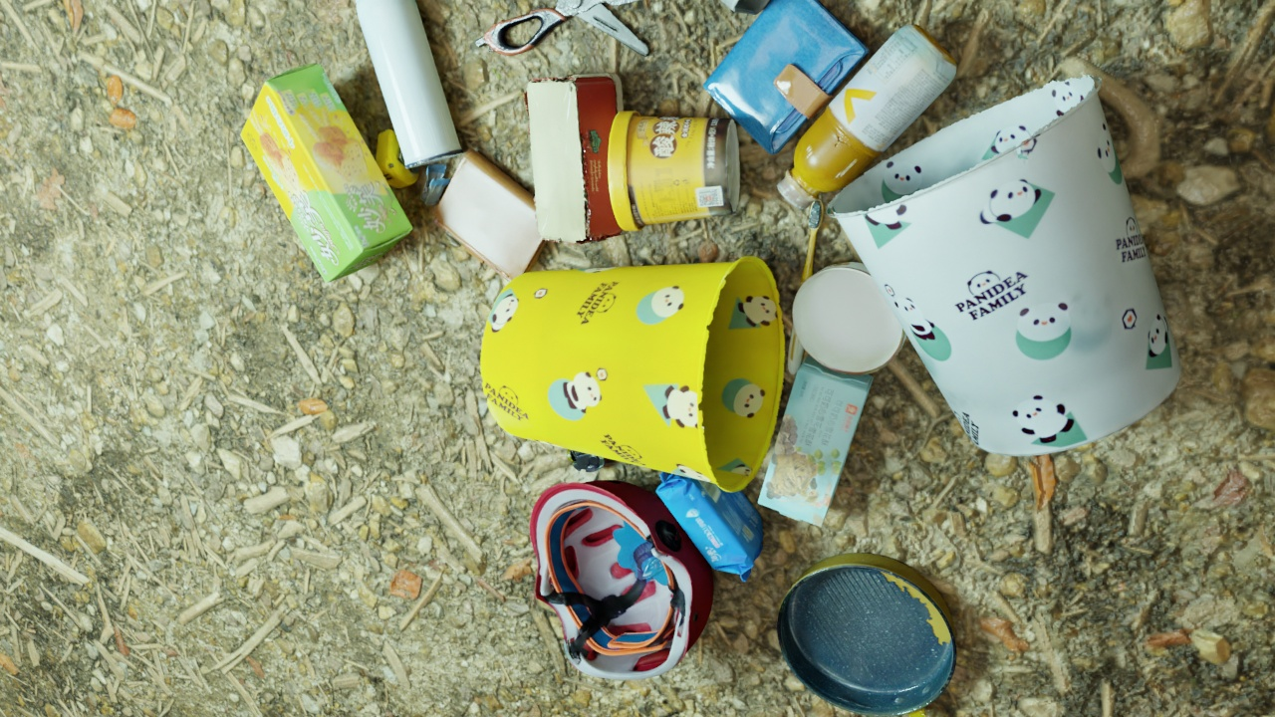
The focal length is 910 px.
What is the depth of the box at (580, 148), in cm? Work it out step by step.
Edge pixels: (572, 75), (584, 242)
True size ≈ 17.4 cm
Size in pixels = √((584 - 572)² + (242 - 75)²) = 167 px
Distance from the camera = focal length × true size / size in pixels = 910 × 17.4 / 167 = 94.8 cm
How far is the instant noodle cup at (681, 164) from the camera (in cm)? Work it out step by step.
Edge pixels: (607, 170), (739, 170)
True size ≈ 13.2 cm
Size in pixels = 739 - 607 = 132 px
Distance from the camera = focal length × true size / size in pixels = 910 × 13.2 / 132 = 91.0 cm
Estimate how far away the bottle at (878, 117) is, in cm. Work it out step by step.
Edge pixels: (936, 42), (785, 200)
True size ≈ 20.3 cm
Size in pixels = √((936 - 785)² + (200 - 42)²) = 219 px
Distance from the camera = focal length × true size / size in pixels = 910 × 20.3 / 219 = 84.4 cm
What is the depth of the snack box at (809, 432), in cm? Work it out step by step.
Edge pixels: (837, 372), (788, 517)
True size ≈ 16.4 cm
Size in pixels = √((837 - 788)² + (517 - 372)²) = 153 px
Distance from the camera = focal length × true size / size in pixels = 910 × 16.4 / 153 = 97.5 cm
